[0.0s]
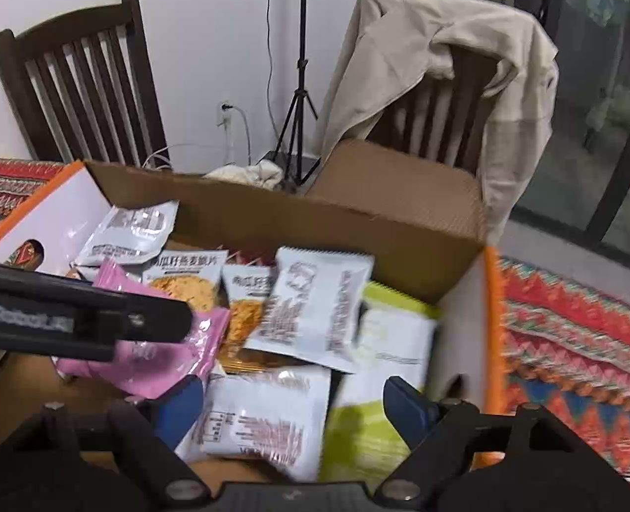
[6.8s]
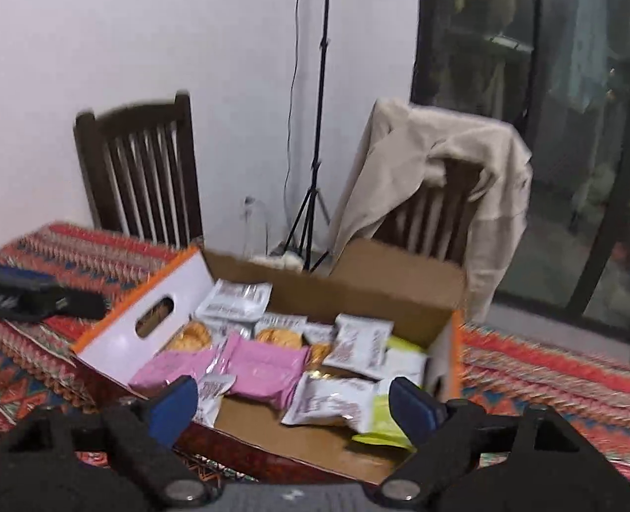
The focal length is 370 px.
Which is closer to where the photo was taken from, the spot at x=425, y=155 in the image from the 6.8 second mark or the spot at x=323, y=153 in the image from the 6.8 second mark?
spot at x=425, y=155 in the image from the 6.8 second mark
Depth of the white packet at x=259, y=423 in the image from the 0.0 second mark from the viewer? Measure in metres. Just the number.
0.162
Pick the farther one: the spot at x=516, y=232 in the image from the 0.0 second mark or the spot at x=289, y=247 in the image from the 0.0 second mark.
spot at x=516, y=232 in the image from the 0.0 second mark
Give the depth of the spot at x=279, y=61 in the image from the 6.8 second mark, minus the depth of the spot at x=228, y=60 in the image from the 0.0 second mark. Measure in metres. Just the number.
0.247
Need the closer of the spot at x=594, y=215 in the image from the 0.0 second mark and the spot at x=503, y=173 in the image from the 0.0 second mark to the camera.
spot at x=503, y=173 in the image from the 0.0 second mark
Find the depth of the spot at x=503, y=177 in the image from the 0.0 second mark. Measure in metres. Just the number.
0.830
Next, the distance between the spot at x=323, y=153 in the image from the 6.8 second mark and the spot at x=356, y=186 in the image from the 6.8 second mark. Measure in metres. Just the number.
0.631
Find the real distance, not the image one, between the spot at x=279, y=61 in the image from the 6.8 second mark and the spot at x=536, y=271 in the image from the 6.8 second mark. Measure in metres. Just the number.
1.653
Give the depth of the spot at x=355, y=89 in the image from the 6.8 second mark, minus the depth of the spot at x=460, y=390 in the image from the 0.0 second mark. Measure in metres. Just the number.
1.367
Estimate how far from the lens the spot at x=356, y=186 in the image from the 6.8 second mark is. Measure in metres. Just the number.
1.103
